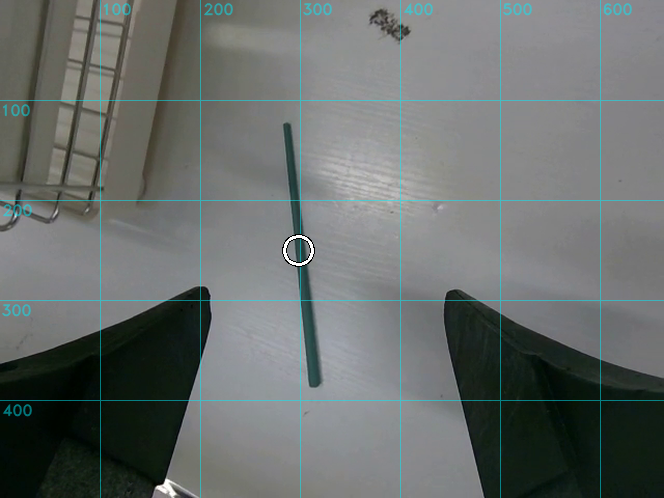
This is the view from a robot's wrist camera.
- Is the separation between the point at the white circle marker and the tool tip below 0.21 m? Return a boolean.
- true
